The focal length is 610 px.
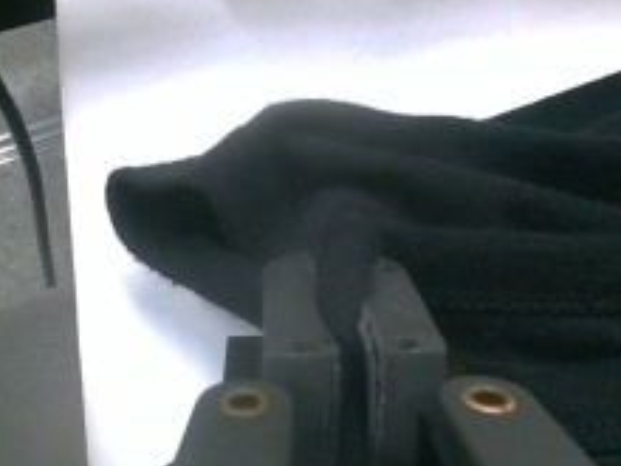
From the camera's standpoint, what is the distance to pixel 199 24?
0.703 feet

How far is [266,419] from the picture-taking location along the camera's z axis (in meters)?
0.069

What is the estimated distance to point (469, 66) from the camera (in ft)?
0.613

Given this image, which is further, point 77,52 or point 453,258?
point 77,52

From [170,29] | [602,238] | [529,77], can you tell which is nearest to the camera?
[602,238]

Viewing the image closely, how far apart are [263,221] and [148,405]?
0.162ft

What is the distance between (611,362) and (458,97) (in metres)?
0.092

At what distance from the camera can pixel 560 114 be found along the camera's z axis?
173 mm

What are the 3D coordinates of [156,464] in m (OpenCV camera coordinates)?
(-0.031, 0.046, 0.118)

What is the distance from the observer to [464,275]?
125 mm

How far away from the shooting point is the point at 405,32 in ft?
0.657

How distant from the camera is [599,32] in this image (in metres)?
0.192

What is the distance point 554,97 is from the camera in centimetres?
17.6

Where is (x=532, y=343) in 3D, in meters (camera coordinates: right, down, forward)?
(0.041, 0.021, 0.116)

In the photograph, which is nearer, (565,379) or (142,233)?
(565,379)

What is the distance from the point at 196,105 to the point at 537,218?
10.3 cm

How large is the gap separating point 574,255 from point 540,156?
1.58 inches

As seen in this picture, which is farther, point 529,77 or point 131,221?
point 529,77

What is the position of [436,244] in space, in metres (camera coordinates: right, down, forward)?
(0.026, 0.002, 0.128)

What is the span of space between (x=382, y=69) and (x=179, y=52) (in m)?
0.068

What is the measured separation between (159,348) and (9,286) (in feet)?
3.340

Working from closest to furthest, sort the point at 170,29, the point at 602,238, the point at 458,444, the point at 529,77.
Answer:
1. the point at 458,444
2. the point at 602,238
3. the point at 529,77
4. the point at 170,29

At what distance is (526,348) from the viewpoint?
0.115 m
